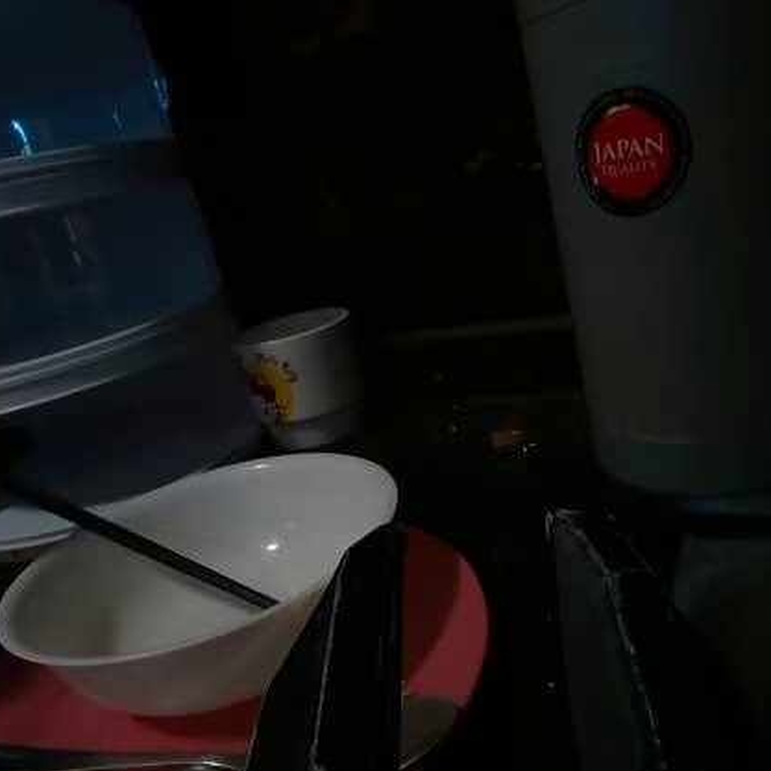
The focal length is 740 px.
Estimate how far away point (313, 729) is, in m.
0.07
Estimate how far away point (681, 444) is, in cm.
33.5
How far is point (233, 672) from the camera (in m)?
0.24
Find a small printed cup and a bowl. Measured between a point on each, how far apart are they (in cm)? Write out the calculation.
Small printed cup: at (298, 359), depth ≈ 48.7 cm
Bowl: at (76, 629), depth ≈ 28.8 cm
Offset in the image plane ≈ 13.5 cm
Depth offset = 48.7 - 28.8 = 19.9 cm
Straight-line distance = √(offset in the image plane² + depth offset²) = √(13.5² + 19.9²) = 24.0 cm
